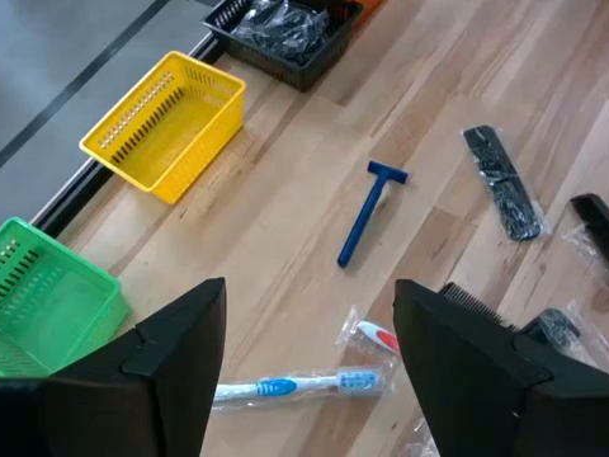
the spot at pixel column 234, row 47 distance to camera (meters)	0.483
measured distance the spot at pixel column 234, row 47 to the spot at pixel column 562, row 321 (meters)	0.433
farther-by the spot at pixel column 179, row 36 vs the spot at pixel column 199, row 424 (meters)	1.731
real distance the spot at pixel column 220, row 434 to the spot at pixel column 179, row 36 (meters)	1.877
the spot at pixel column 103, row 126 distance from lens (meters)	0.418
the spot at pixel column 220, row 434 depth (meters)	0.329
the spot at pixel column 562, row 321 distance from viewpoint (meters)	0.342
